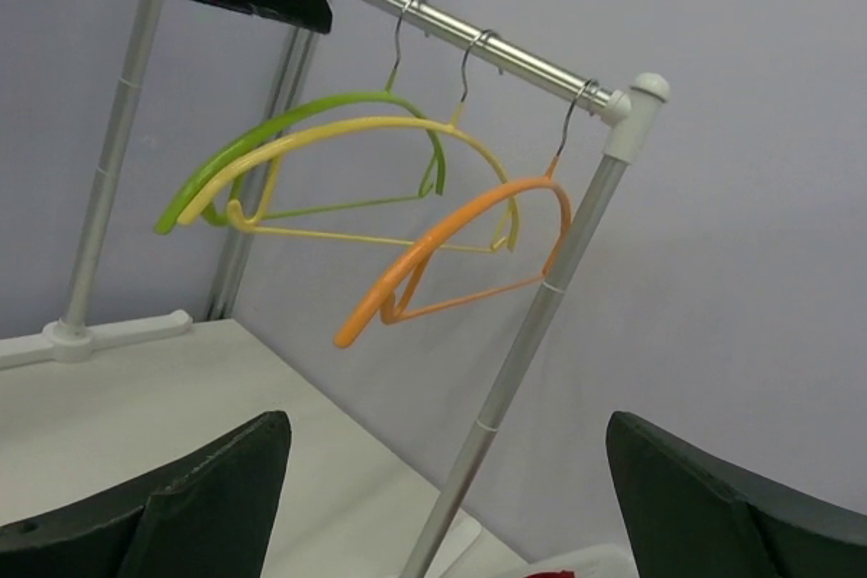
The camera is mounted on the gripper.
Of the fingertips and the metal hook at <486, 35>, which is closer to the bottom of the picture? the fingertips
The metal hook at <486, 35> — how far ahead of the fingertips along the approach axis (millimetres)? approx. 396 millimetres
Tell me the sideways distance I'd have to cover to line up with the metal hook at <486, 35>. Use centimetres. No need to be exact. 3 centimetres right
